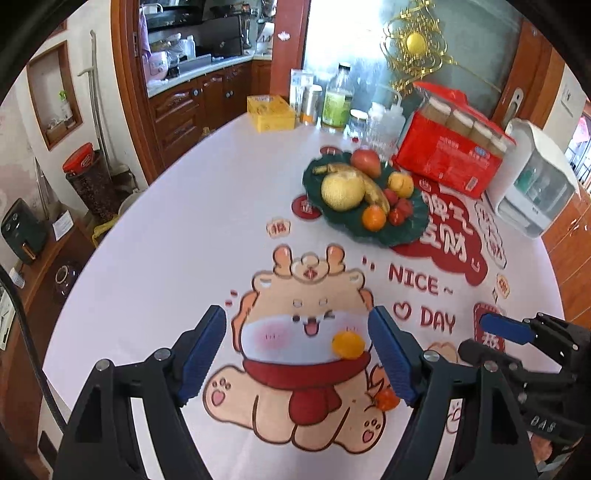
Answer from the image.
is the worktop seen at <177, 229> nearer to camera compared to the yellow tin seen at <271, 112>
Yes.

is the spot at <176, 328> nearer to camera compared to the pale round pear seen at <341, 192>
Yes.

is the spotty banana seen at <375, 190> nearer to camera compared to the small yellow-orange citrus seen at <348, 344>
No.

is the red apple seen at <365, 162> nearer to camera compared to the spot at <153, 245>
No.

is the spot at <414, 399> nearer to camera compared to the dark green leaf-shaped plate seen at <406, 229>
Yes.

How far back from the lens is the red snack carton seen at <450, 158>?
41 cm.

